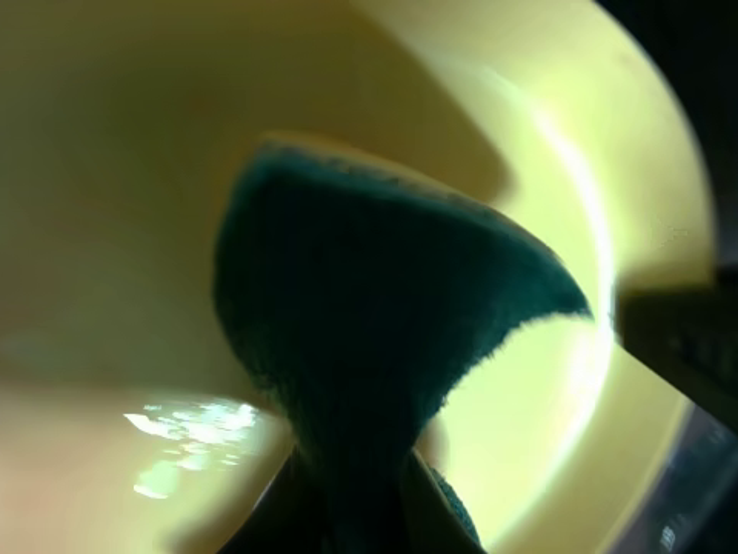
* **range to the point at (129, 165) (mm):** 86
* **camera range to the point at (603, 340) (mm):** 138
* **viewer distance to the point at (185, 197) (mm):** 91
* **camera-to-point at (251, 183) distance (mm):** 93
* **the point at (185, 197) ↔ the point at (129, 165) distance (mm):** 11
* **the point at (649, 54) depth (from camera) (mm):** 107
